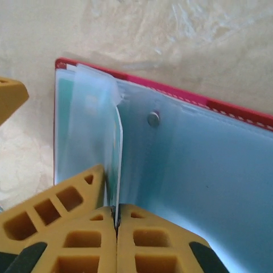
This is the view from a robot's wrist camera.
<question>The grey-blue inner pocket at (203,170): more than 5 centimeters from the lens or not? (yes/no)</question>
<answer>yes</answer>
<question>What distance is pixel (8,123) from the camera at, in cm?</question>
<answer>around 23.6 centimeters</answer>
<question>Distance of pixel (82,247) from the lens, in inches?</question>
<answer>around 2.8 inches</answer>
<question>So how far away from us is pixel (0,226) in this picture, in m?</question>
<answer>around 0.079 meters</answer>
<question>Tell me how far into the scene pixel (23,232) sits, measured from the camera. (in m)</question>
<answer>around 0.086 meters</answer>
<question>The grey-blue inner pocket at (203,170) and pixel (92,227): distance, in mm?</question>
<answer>around 49 millimeters</answer>
